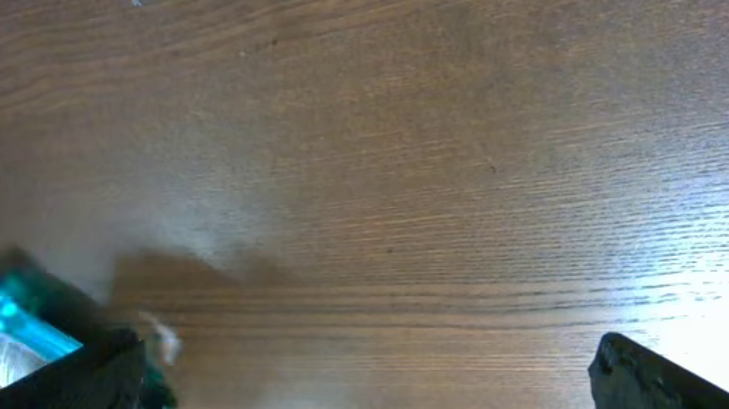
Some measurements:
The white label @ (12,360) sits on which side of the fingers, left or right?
From what I can see, left.

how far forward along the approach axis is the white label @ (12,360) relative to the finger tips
The white label @ (12,360): 16.0 cm.

